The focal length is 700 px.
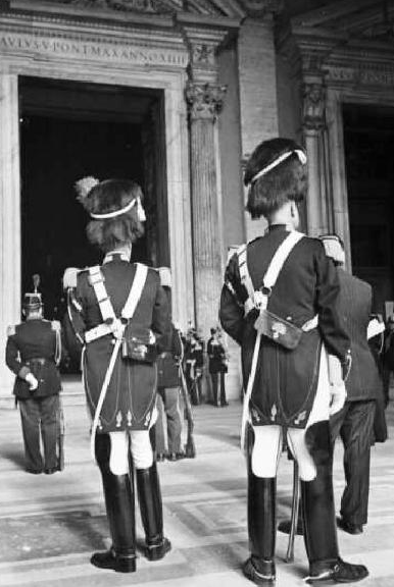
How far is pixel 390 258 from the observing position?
20.3 m

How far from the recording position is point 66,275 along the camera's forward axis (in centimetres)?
398

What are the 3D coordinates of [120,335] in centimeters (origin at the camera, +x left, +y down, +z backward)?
(43, 24, -393)

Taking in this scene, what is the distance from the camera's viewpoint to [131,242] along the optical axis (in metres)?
4.16

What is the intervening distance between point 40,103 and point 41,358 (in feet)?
38.3

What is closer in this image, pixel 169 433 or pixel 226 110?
pixel 169 433

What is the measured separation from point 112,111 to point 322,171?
5650 mm

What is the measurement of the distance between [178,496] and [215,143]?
39.0 ft

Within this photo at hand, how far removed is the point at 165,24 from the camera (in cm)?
1587

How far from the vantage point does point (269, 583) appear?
11.5 feet

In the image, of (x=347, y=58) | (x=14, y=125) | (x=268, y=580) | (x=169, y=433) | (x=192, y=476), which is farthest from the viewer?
(x=347, y=58)

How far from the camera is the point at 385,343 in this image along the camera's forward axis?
1443 cm

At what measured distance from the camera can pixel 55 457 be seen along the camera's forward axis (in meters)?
7.15

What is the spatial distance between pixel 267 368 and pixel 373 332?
6.40 feet

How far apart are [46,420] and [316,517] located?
4600 mm

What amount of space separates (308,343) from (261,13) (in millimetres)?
15189

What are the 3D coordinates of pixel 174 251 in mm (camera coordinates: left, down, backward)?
(515, -950, -15725)

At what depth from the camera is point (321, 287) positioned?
3540 millimetres

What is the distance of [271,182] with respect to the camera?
11.9 feet

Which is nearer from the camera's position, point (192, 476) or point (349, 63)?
point (192, 476)

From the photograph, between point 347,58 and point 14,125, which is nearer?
point 14,125

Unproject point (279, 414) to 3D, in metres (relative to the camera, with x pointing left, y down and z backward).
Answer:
(-0.41, 0.61, -3.52)

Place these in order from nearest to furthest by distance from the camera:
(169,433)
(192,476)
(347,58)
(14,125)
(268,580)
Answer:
1. (268,580)
2. (192,476)
3. (169,433)
4. (14,125)
5. (347,58)
